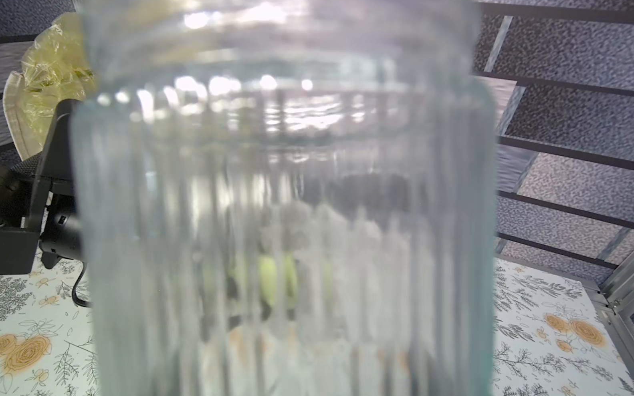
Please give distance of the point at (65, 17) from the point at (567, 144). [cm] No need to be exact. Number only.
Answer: 78
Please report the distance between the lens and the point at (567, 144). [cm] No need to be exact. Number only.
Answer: 48
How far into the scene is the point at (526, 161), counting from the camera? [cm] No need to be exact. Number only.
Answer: 51
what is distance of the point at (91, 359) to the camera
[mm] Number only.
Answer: 329
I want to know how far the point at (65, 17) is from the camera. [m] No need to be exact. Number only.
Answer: 0.33
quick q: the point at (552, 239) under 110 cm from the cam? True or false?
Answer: true
